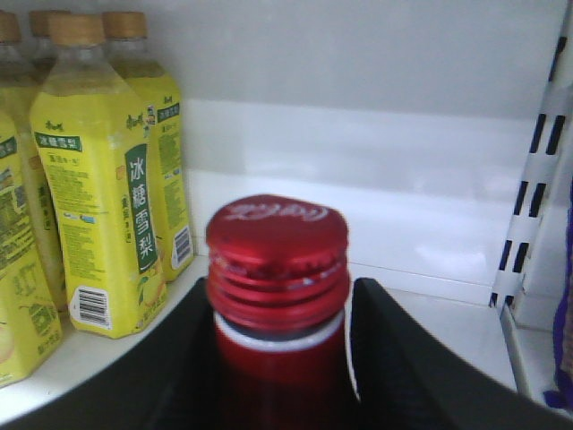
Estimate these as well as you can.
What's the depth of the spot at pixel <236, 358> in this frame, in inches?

It's roughly 3 inches from the lens.

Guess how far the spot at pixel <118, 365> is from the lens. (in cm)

Maybe 8 centimeters.

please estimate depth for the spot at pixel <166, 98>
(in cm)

Approximately 35 centimeters.

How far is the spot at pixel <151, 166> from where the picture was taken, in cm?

Roughly 34 centimeters.

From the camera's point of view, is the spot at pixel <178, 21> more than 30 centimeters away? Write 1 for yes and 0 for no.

1

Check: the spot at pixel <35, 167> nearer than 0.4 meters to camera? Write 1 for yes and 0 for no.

1

